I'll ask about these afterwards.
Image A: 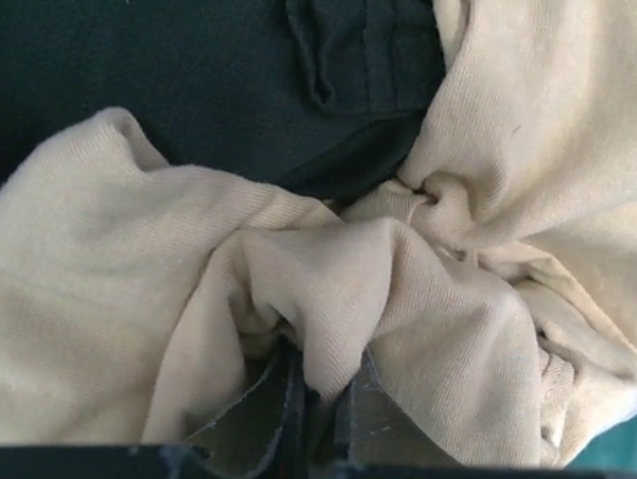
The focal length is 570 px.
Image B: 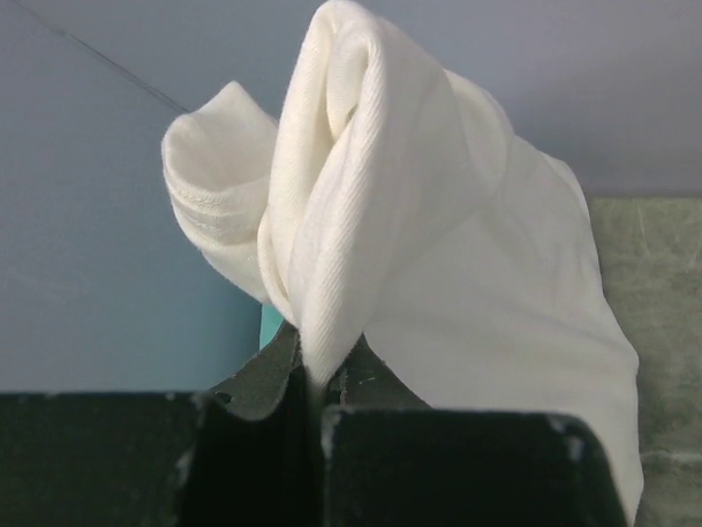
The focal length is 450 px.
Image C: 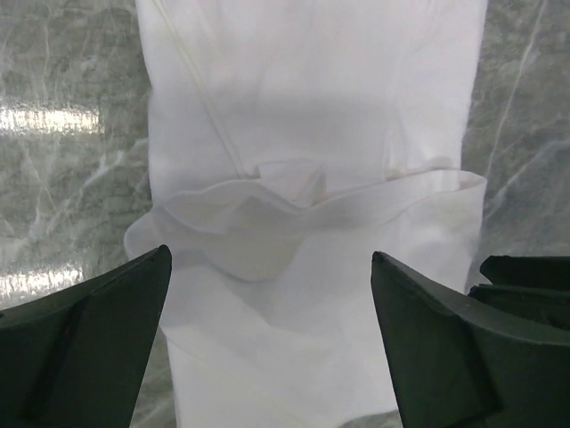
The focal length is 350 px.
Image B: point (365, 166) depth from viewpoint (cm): 9
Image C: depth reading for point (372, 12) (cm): 22
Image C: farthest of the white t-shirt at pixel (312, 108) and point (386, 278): white t-shirt at pixel (312, 108)
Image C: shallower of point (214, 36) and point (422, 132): point (214, 36)
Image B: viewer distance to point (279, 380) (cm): 9
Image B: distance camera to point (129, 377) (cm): 34
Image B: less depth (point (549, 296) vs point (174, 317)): point (549, 296)
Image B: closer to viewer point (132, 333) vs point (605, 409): point (605, 409)
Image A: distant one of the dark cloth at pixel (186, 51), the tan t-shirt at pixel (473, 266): tan t-shirt
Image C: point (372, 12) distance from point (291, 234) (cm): 15
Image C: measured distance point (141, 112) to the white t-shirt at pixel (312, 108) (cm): 10
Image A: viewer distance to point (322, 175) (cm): 13
